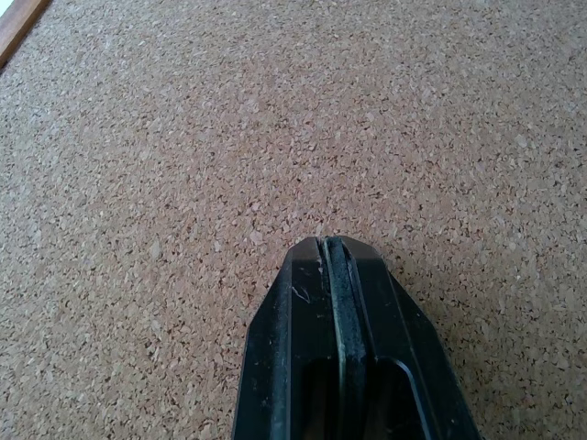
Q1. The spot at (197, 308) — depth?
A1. 105 millimeters

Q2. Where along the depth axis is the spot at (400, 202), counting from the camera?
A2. 110 millimeters

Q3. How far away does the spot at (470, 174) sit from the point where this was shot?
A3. 110 millimeters

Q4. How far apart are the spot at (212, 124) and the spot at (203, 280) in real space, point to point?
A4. 59 millimeters

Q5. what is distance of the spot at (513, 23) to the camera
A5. 132 millimeters

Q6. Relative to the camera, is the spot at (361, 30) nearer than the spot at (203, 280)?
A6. No

